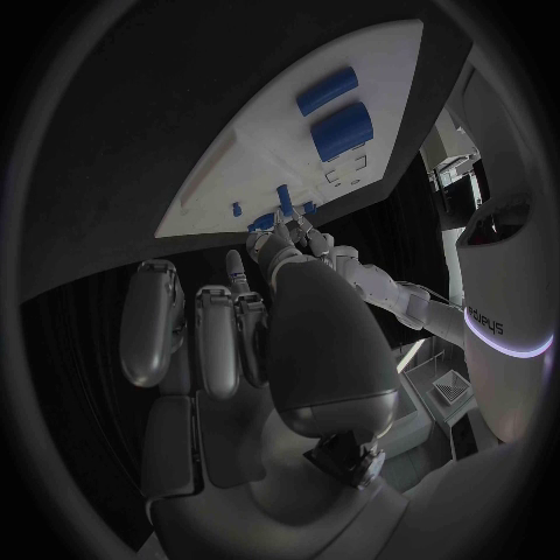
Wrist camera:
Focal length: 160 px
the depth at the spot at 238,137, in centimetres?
11 centimetres.

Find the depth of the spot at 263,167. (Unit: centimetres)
16 centimetres.

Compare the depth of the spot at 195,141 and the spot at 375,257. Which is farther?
The spot at 375,257.

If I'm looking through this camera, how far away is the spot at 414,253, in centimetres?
123 centimetres.

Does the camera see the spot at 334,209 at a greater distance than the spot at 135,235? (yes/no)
Yes.

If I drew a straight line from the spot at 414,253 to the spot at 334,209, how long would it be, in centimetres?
138 centimetres.

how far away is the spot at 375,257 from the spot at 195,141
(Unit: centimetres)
171 centimetres.

